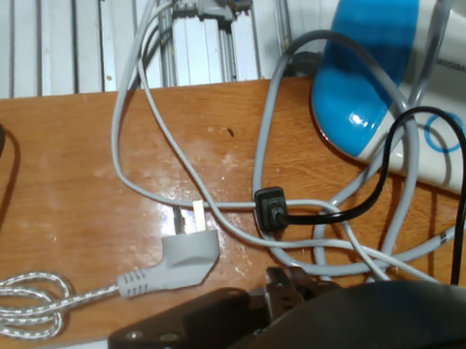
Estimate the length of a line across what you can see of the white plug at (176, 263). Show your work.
True span ≈ 3.0 cm
Opposite edges: (162, 249), (196, 284)
Apparent span = √((196 − 162)² + (284 − 249)²) = 49 px
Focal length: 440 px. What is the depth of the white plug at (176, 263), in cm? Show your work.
Distance = focal length × true span / apparent span = 440 × 3.0 / 49 = 26.9 cm
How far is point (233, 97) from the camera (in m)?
0.321
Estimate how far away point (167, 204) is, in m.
0.302
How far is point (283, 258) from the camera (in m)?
0.276
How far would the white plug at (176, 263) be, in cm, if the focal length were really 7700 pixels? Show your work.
Distance = focal length × true span / apparent span = 7700 × 3.0 / 49 = 471.4 cm
